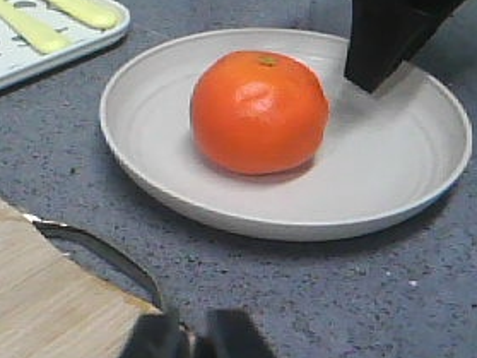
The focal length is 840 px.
To pick up the glossy orange at (260,110), how wide is it across?
Around 72 millimetres, I'd say.
How far is the plate at (392,153) from me, looking through this camera?
It's roughly 467 millimetres from the lens.
Estimate the true distance between the plate at (392,153) and the glossy orange at (260,110).
About 96 millimetres apart.
